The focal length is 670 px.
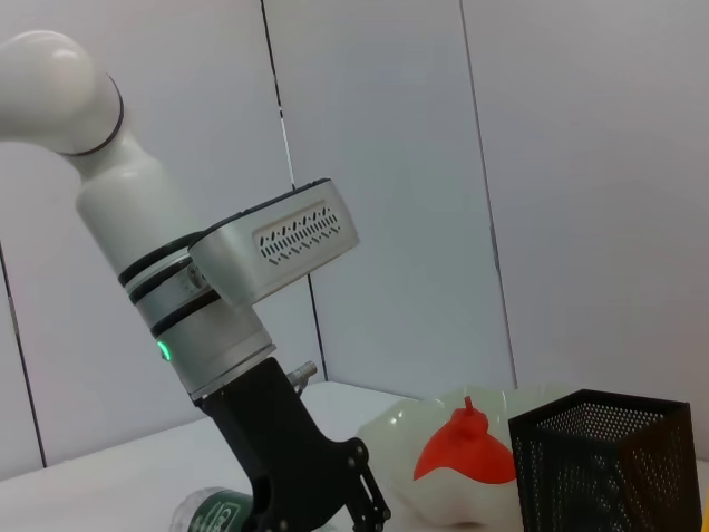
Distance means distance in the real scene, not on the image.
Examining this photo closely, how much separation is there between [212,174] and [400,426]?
1.657 feet

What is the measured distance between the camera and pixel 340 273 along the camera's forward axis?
96.9 cm

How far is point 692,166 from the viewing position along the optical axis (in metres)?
0.52

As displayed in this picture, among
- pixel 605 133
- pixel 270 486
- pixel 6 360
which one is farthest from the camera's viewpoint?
pixel 6 360

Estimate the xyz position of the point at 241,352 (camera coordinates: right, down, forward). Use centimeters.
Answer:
(-6.6, 5.1, 39.8)

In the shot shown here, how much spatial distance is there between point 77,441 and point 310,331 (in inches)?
13.97

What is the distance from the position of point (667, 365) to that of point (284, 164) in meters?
0.63

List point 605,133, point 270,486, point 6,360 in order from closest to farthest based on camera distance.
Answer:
point 270,486 < point 605,133 < point 6,360

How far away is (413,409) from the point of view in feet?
2.09

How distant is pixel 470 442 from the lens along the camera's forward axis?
1.704 ft

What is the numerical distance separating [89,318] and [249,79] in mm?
406

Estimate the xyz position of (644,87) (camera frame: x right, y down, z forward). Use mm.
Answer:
(231, -142, 539)

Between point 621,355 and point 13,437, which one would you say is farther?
point 13,437

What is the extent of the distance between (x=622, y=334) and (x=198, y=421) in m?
0.58

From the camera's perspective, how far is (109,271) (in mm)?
889

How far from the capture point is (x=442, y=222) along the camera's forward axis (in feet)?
2.52

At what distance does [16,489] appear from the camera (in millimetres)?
765

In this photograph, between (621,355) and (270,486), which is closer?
(270,486)

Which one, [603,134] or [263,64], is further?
[263,64]

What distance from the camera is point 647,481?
0.35 meters

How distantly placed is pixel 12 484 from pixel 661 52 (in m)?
0.80

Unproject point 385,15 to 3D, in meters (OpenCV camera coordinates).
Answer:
(0.036, -0.291, 0.787)

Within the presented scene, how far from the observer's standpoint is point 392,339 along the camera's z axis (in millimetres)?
888
